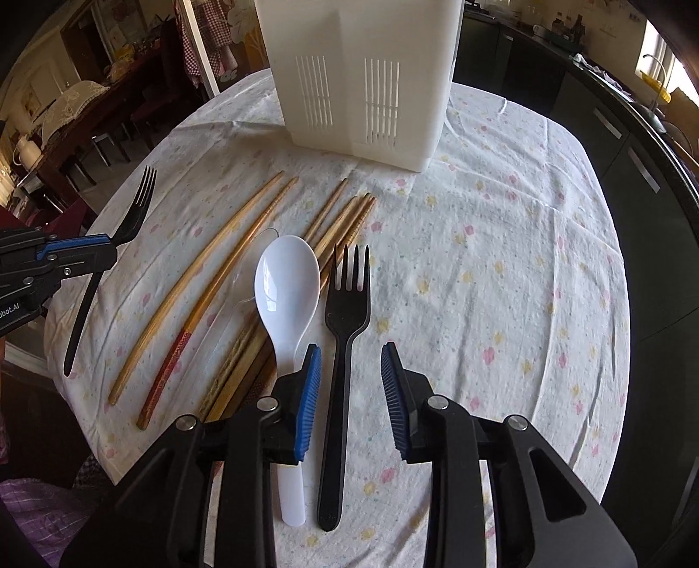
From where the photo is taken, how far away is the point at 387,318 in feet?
0.507

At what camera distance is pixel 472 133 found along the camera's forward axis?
0.233 metres

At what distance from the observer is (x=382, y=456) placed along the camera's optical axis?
122 millimetres

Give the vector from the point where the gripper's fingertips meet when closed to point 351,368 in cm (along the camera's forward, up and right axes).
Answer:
(1.5, -0.7, 0.2)

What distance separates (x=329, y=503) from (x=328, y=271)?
0.137 m

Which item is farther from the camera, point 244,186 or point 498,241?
point 244,186

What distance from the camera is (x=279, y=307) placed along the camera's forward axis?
146 mm

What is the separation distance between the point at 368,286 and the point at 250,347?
0.078m

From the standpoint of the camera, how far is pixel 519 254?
16.7 cm

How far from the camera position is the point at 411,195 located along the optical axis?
192 millimetres

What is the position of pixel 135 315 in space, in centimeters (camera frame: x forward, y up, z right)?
(16.5, -2.1, -16.7)

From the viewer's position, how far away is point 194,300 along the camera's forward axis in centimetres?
16.7

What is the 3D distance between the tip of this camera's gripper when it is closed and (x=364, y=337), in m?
0.025

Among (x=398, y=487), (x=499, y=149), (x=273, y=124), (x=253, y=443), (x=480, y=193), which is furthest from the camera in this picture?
(x=273, y=124)

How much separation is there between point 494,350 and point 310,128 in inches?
8.75

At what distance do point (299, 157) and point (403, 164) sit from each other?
0.306 feet

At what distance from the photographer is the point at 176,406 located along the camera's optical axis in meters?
0.136

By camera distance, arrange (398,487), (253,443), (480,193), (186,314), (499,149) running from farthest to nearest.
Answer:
(499,149)
(480,193)
(186,314)
(398,487)
(253,443)

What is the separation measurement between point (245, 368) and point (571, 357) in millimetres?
211

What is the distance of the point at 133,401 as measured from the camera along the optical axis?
0.445ft

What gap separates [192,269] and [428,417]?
0.179 meters

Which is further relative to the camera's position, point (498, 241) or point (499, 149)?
point (499, 149)

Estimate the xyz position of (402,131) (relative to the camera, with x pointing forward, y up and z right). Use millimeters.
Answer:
(172, 116, 41)

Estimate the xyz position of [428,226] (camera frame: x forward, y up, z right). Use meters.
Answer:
(0.181, 0.044, 0.058)

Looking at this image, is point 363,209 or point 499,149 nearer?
point 363,209

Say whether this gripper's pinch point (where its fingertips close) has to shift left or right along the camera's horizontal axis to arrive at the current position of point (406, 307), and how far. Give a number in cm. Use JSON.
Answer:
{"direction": "right", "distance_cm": 3.4}

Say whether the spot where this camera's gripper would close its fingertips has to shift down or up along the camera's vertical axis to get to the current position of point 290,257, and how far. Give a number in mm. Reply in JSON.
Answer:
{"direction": "up", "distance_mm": 54}
